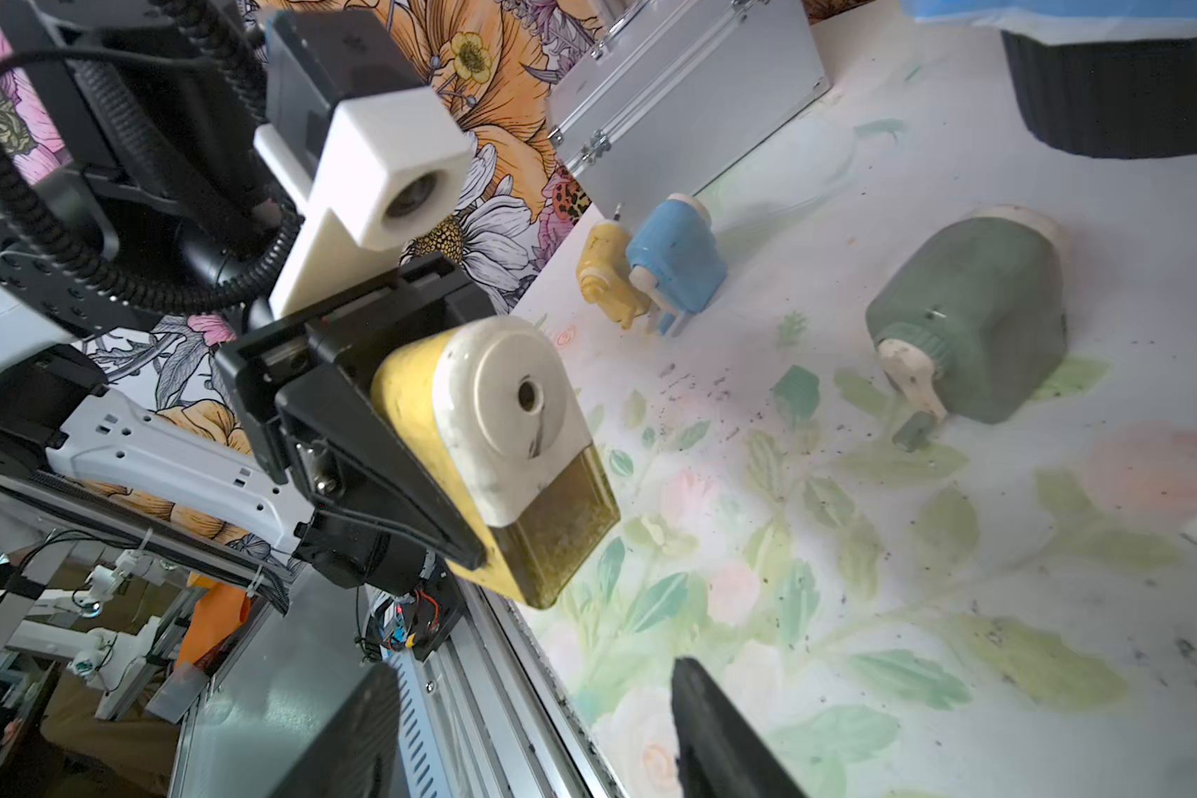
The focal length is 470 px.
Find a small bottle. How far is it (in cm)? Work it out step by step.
Location: (967, 323)
Edge pixels: (952, 224), (1000, 422)
Span in pixels = √((1000 − 952)² + (422 − 224)²) = 204 px
Actual span ≈ 10.0 cm
Distance from the camera = focal length × actual span / span in pixels = 470 × 10.0 / 204 = 23.0 cm
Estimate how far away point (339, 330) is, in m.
0.16
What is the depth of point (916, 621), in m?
0.23
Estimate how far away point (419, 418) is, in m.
0.14
